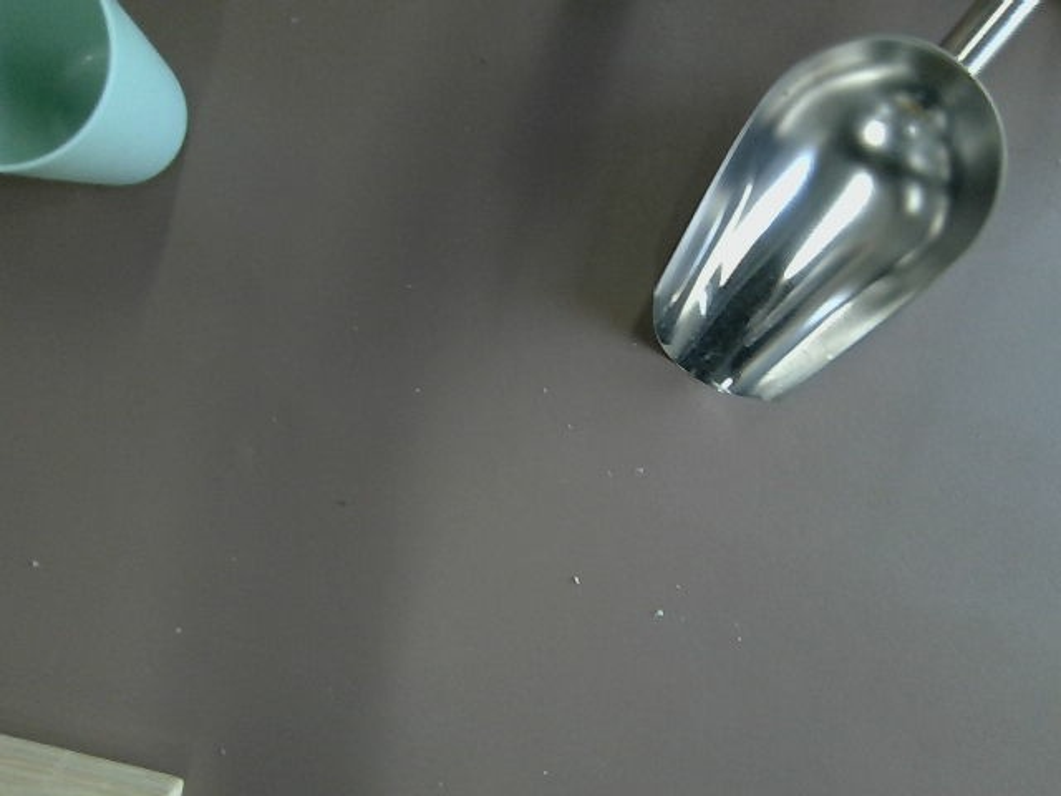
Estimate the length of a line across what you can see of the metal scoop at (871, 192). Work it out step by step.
Physical size ≈ 9.9 cm
Edges: (754, 114), (960, 251)
Size in pixels = √((960 - 754)² + (251 - 114)²) = 247 px
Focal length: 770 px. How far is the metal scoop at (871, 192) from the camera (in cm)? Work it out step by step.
Distance = focal length · physical size / size in pixels = 770 · 9.9 / 247 = 30.9 cm
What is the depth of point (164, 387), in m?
0.325
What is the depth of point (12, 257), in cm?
31.9
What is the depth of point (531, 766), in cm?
34.5
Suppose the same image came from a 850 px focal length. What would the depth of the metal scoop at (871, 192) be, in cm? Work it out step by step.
Distance = focal length · physical size / size in pixels = 850 · 9.9 / 247 = 34.1 cm
